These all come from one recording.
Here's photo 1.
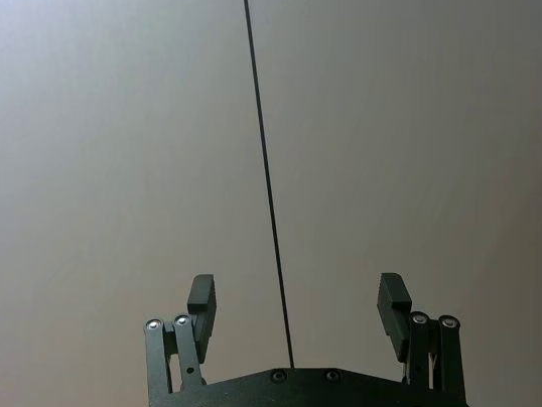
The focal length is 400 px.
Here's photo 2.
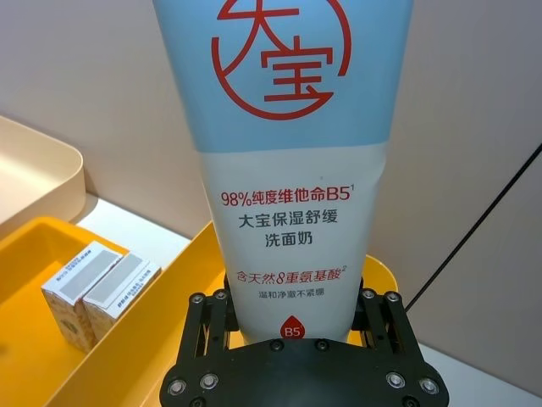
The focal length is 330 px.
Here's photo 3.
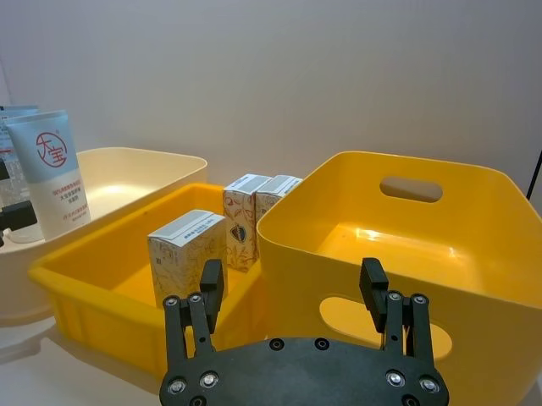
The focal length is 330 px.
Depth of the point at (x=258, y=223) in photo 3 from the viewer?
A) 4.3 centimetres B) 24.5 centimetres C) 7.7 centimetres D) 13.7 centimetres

B)

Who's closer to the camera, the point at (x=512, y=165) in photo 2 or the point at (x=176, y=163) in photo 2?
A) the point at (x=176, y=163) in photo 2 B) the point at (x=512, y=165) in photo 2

B)

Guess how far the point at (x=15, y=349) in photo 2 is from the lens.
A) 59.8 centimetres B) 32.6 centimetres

B)

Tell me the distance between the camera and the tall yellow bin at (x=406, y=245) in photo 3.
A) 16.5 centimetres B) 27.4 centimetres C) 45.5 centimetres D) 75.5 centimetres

C)

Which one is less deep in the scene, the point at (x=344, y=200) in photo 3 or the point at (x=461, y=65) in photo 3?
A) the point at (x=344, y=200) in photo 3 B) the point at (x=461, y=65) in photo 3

B)

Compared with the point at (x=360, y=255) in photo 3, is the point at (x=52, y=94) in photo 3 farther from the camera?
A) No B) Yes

B)

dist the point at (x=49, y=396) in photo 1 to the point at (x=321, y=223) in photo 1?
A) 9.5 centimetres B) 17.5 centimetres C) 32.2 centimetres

C)

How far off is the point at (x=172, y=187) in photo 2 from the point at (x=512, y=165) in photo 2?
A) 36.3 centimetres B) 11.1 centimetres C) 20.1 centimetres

A)

